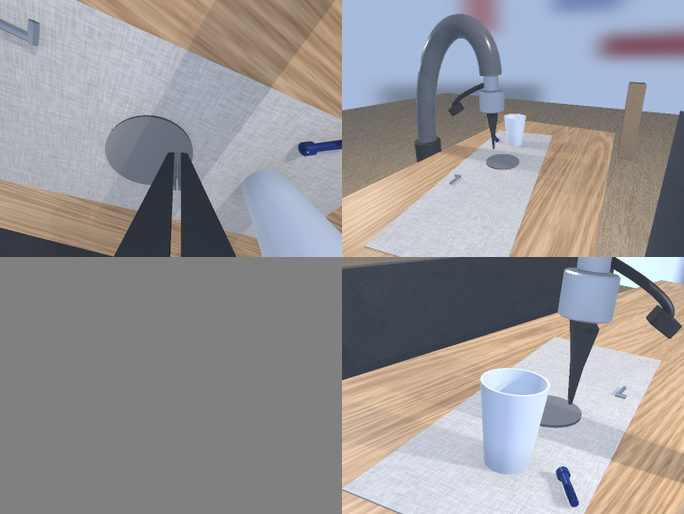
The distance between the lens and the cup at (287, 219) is 148 mm.
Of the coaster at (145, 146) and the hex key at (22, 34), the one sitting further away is the coaster.
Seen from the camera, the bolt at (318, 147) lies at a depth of 173 mm.
